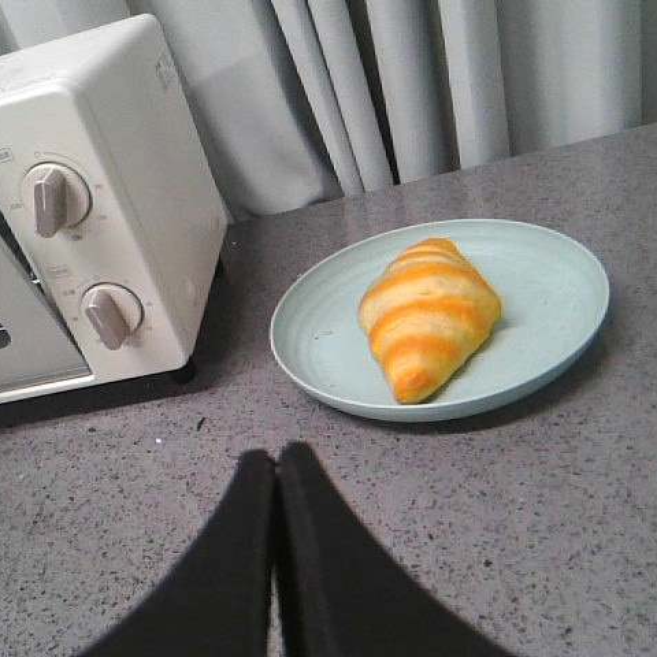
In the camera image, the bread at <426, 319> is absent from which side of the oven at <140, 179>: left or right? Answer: left
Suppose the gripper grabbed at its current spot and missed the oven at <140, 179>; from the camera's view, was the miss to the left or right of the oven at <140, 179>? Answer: right
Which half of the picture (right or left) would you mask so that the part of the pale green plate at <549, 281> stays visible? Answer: left
